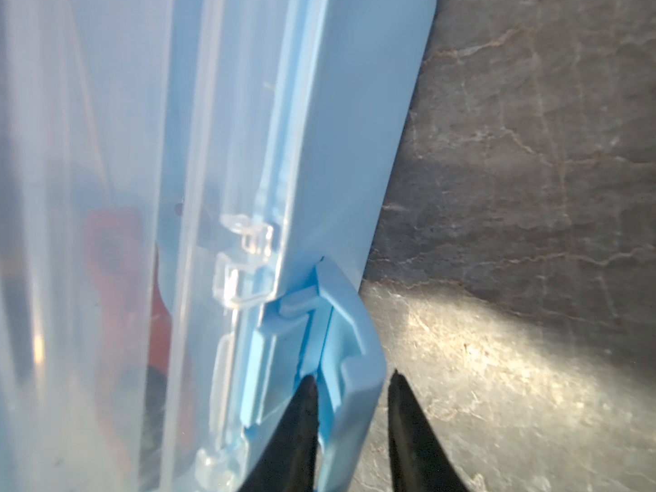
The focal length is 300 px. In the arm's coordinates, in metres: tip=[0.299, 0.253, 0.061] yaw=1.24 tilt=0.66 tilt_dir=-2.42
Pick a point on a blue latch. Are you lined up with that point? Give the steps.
Blue latch: pixel (304, 345)
Spot straight below the gripper: (412, 330)
Offset right in the picture ≈ -0.014 m
Offset up in the picture ≈ 0.015 m (measured in the arm's xy plane; from this camera angle, the point appears below the landing spot)
Picture right, in the arm's axes = (cos(yaw), sin(yaw)) = (cos(1.24), sin(1.24)) = (0.325, 0.946)
Picture up, in the arm's axes = (-sin(yaw), cos(yaw)) = (-0.946, 0.325)
Move = offset right * picture right + offset up * picture up = -0.014 * (0.325, 0.946) + 0.015 * (-0.946, 0.325) = (-0.019, -0.008) m
Goal = tip + move = (0.299, 0.253) + (-0.019, -0.008) = (0.280, 0.245) m
Distance to move = sqrt((-0.019)^2 + (-0.008)^2) = 0.021 m
Lined up (within 0.02 m)? 0.021 >= 0.02, so no
